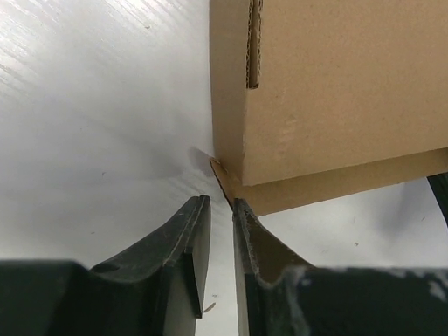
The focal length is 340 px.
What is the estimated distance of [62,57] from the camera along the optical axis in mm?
127

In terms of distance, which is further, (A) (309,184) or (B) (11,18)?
(A) (309,184)

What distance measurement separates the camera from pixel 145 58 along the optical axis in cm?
13.7

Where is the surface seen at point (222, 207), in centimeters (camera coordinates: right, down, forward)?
(-0.1, 2.1, 18.1)

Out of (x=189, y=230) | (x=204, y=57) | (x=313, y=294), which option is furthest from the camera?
(x=204, y=57)

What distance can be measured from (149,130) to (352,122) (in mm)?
89

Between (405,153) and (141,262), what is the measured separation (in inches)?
5.81

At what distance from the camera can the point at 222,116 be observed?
0.141m

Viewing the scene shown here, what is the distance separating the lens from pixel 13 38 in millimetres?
119

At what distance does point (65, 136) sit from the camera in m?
0.138

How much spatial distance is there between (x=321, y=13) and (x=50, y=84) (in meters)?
0.103

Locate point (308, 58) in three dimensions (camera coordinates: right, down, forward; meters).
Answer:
(0.030, -0.040, 0.123)

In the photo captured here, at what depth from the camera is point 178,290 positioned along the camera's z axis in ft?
0.258

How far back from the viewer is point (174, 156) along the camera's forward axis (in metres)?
0.159

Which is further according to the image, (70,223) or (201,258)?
(70,223)

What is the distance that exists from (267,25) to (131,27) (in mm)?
54

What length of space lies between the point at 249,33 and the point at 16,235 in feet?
0.418

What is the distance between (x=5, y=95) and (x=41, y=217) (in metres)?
0.053

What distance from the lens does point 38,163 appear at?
0.139 meters

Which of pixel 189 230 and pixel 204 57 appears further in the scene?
pixel 204 57

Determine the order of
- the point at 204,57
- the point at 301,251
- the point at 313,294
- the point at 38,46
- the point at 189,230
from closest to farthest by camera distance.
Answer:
the point at 313,294 → the point at 189,230 → the point at 38,46 → the point at 204,57 → the point at 301,251

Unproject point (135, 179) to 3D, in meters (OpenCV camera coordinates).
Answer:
(-0.040, 0.005, 0.157)

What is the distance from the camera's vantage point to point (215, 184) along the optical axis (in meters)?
0.174
